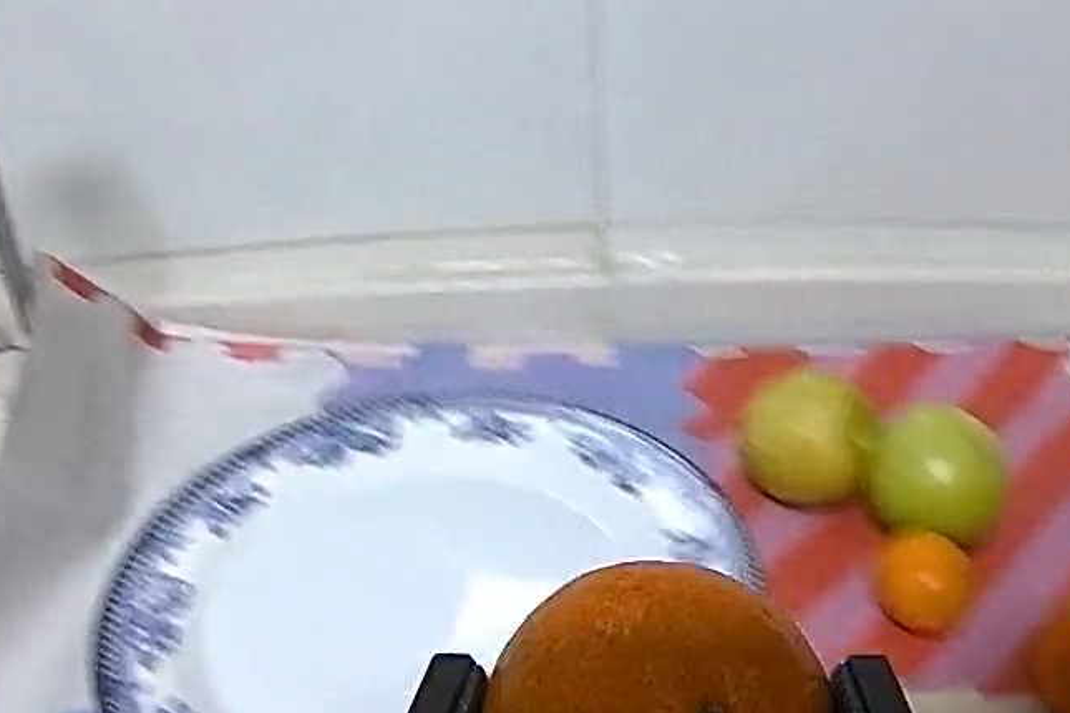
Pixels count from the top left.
(1) With the gripper fingers opening to 0.1 m, is the pale fruit at (812, 428) narrow enough to fit between them? (Y/N)
Solution: Y
(2) Getting the blue-rimmed white plate at (276, 615) to the pale fruit at (812, 428) means moving it which way on screen, right or left?
Solution: right
(3) State whether the green tomato at (939, 473) lies to the right or left of the blue-rimmed white plate at (276, 615) as seen in the image.
Solution: right
(4) The green tomato at (939, 473) stays where it is. Does the blue-rimmed white plate at (276, 615) need to move up or down in the image to get there?
Solution: up
(5) In this photo, which way must the blue-rimmed white plate at (276, 615) travel vertically to reach the pale fruit at (812, 428): up or down?
Solution: up
